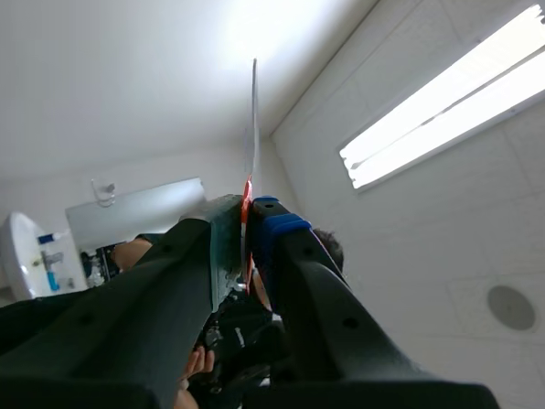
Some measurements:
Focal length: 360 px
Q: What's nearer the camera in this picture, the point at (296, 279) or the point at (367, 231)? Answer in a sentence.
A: Between the point at (296, 279) and the point at (367, 231), the lens is nearest to the point at (296, 279).
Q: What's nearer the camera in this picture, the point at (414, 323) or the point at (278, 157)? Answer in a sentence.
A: Between the point at (414, 323) and the point at (278, 157), the lens is nearest to the point at (414, 323).
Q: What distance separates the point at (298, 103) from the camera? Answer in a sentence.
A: The image puts the point at (298, 103) at a depth of 7.4 feet.
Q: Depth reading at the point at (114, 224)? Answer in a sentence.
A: The point at (114, 224) sits 8.2 feet from the camera.
